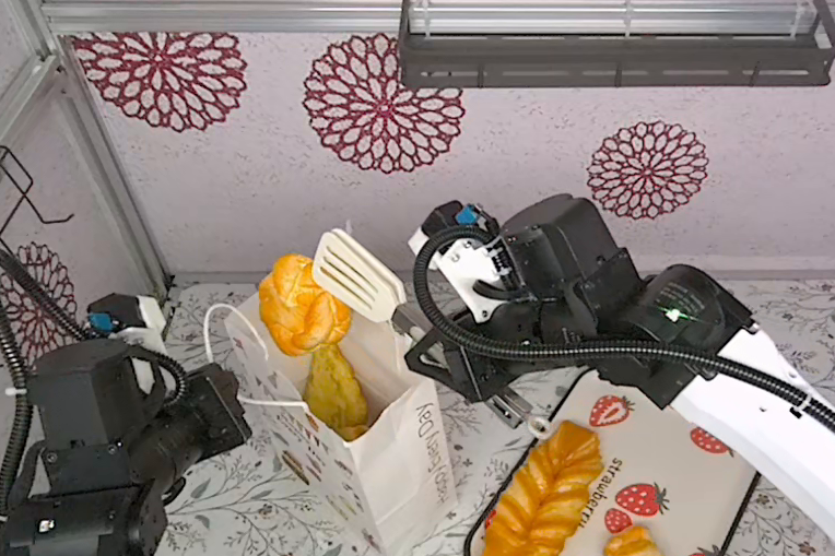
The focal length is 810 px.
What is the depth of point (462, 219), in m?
0.62
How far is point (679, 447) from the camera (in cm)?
104.8
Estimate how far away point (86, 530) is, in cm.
48.2
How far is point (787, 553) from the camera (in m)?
0.96
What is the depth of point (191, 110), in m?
1.06
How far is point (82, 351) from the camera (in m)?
0.54
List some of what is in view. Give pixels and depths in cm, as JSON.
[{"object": "long braided orange bread", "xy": [536, 517], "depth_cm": 95.5}]
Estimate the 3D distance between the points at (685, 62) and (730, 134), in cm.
23.5
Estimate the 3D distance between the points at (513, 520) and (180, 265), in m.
0.69
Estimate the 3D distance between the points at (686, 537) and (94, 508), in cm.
66.5
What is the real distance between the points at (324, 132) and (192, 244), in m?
0.30
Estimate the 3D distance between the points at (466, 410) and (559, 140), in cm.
38.8
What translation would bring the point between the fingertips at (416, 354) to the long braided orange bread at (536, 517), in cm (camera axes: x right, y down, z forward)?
11.2, 19.1, 24.7
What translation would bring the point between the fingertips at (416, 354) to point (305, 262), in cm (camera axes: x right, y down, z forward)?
-10.1, -8.2, 1.5
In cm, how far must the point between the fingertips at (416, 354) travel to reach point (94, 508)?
29.1
